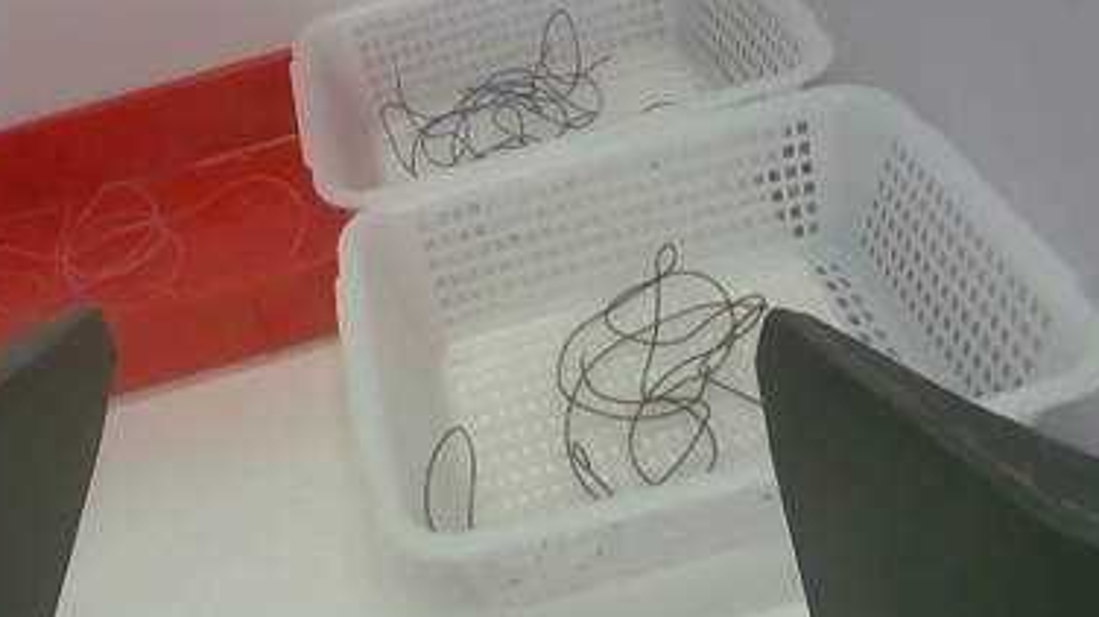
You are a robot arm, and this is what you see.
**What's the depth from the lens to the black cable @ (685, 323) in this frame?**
Approx. 71.0 cm.

